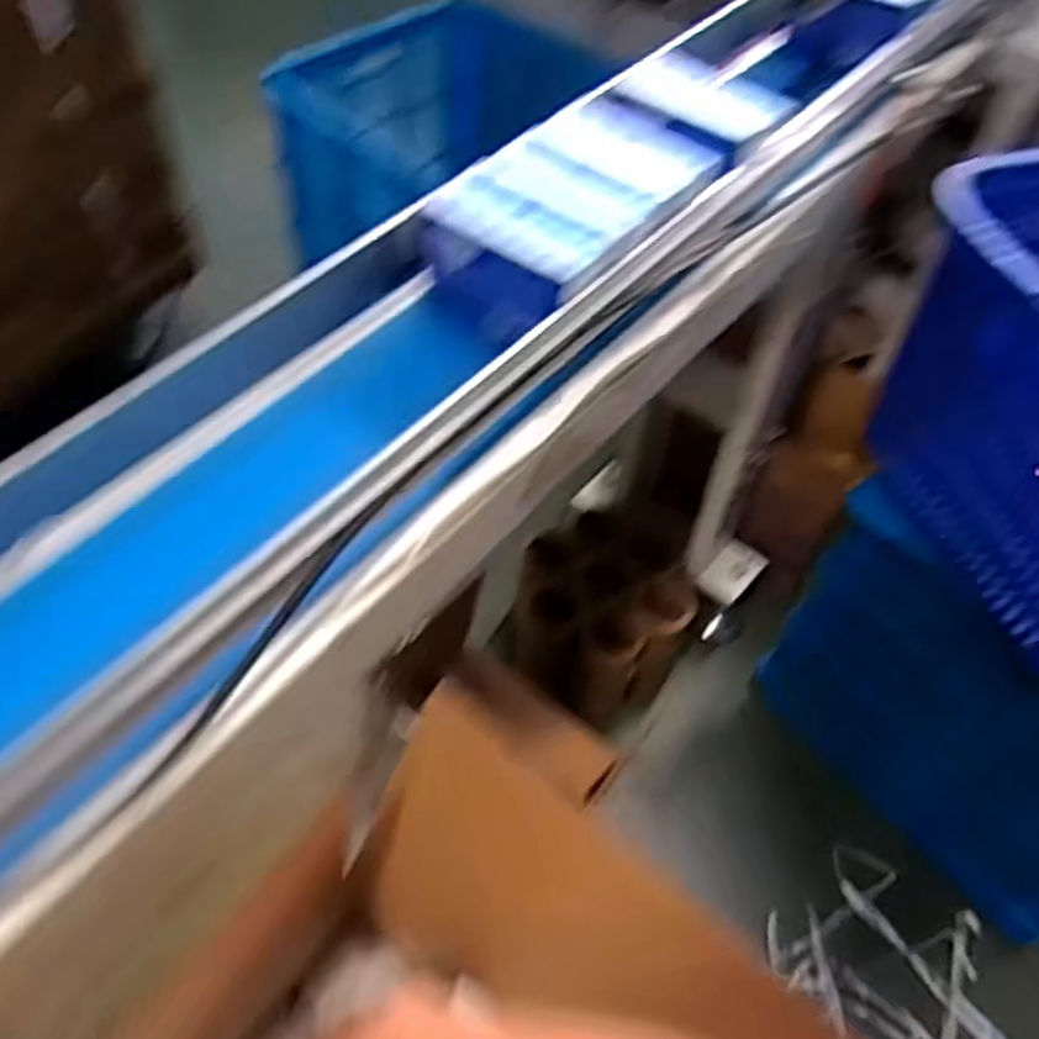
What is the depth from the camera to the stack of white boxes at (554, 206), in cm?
72.7
